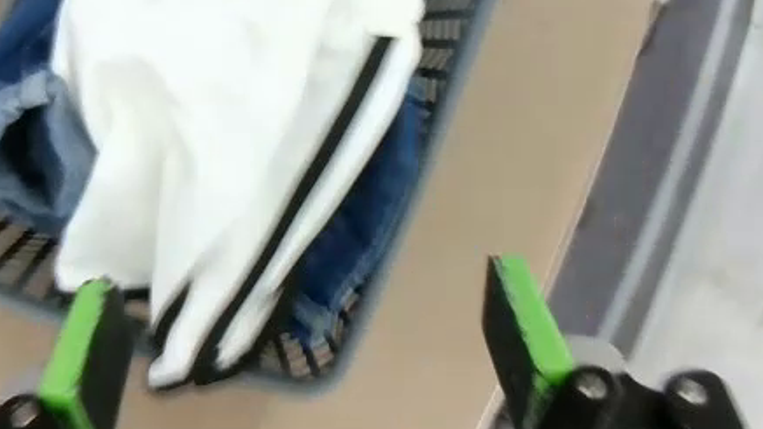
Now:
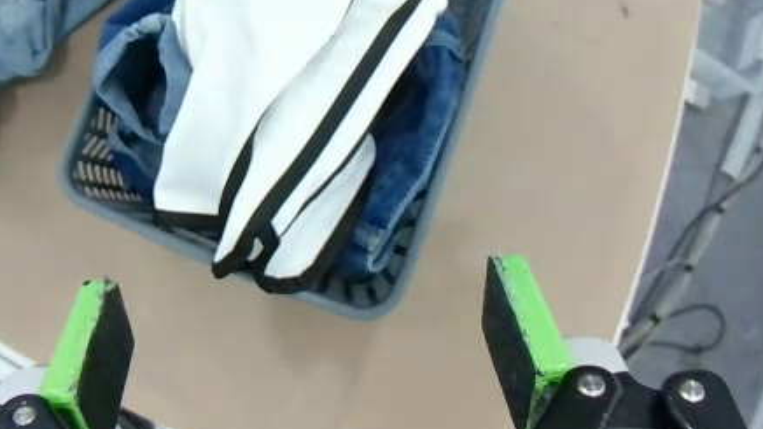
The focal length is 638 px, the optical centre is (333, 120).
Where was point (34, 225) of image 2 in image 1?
out of view
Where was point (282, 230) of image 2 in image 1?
[227, 347]
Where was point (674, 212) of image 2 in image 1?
hidden
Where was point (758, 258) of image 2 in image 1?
[629, 143]
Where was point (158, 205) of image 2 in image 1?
[63, 282]
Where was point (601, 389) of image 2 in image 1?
on the gripper
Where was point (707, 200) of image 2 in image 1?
hidden
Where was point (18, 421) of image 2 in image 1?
on the gripper
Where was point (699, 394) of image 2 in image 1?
on the gripper
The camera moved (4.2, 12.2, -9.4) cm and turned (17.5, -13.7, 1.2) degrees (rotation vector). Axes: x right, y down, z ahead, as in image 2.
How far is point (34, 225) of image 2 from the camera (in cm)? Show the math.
In image 1: out of view, so can't triangulate
Depth ≈ 48.8 cm
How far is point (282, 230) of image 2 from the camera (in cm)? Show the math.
In image 1: (227, 347)
Lens distortion: too large to triangulate
Depth ≈ 32.4 cm
